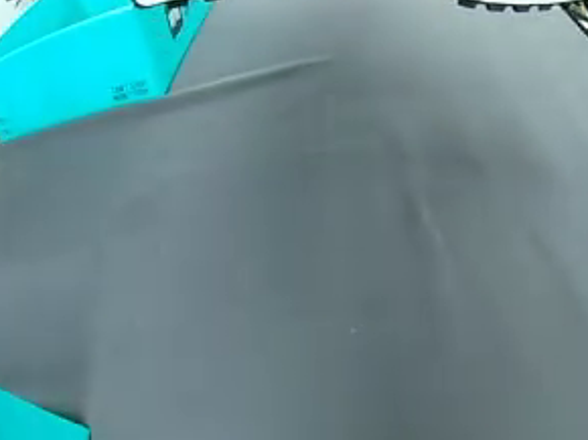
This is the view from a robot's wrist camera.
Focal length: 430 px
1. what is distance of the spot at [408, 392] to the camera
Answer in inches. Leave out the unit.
10.9
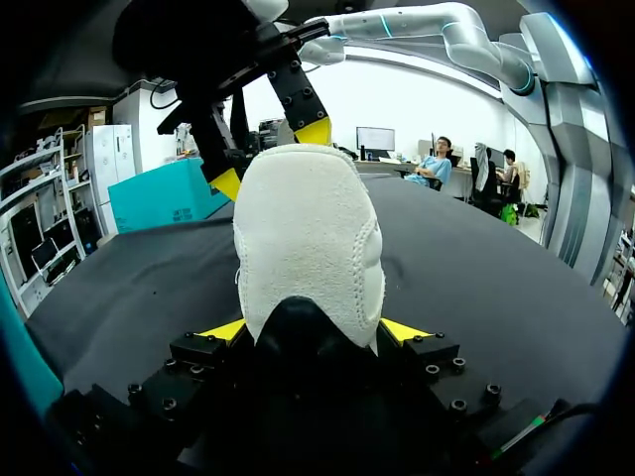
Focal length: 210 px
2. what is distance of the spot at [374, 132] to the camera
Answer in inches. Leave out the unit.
109.2
